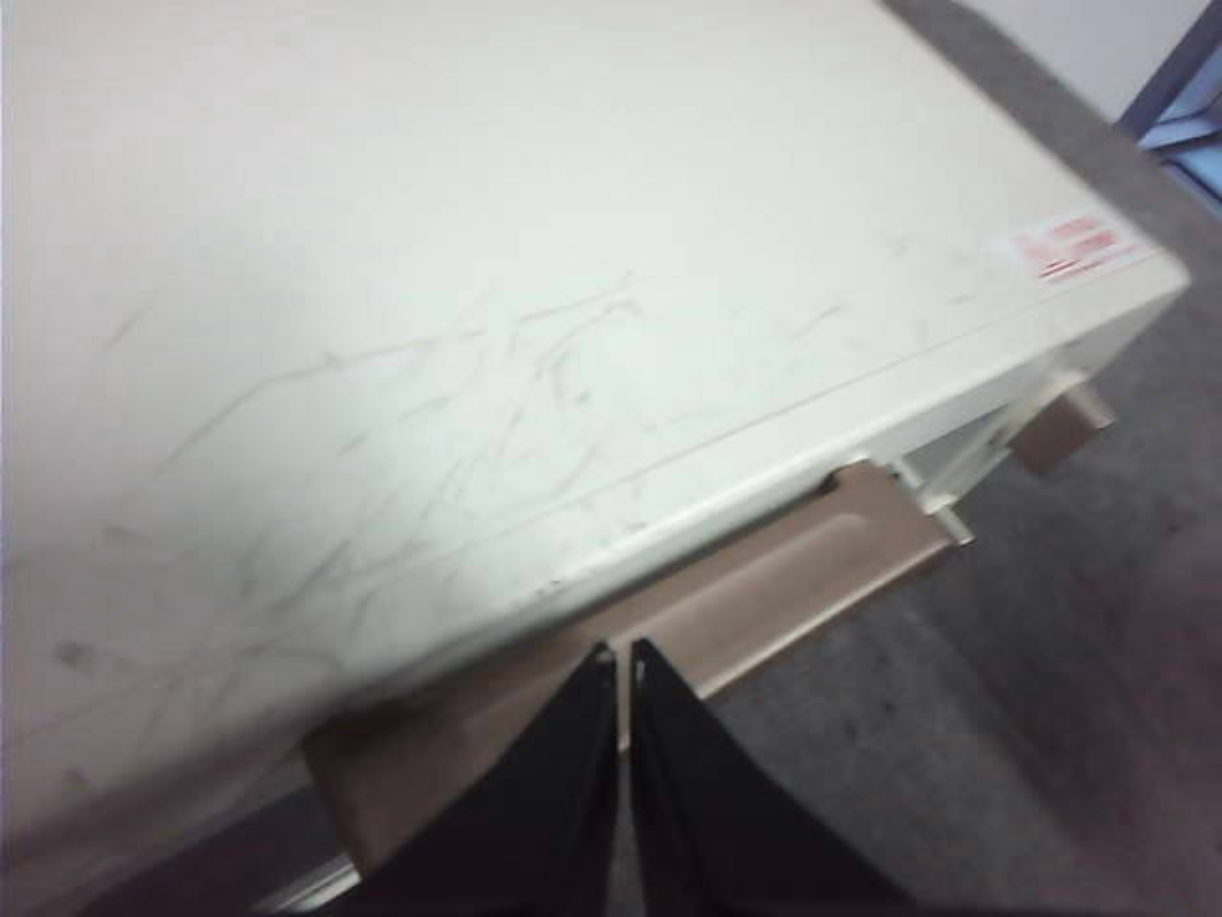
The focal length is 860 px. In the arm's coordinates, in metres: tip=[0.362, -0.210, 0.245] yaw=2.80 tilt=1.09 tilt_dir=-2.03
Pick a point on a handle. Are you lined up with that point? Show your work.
Handle: pixel (764, 604)
Going straight down, the gripper lands at: (613, 661)
Error right in the image ≈ 0.032 m
Error up in the image ≈ 0.023 m
Image right, in the arm's axes = (cos(yaw), sin(yaw)) = (cos(2.80), sin(2.80)) = (-0.942, 0.335)
Image up, in the arm's axes = (-sin(yaw), cos(yaw)) = (-0.335, -0.942)
Move = error right × image right + error up × image up = 0.032 × (-0.942, 0.335) + 0.023 × (-0.335, -0.942) = (-0.038, -0.011) m
Target = tip + move = (0.362, -0.210) + (-0.038, -0.011) = (0.324, -0.221) m
Length of the move = √((-0.038)² + (-0.011)²) = 0.040 m
Lined up (within 0.02 m)? 0.040 ≥ 0.02, so no
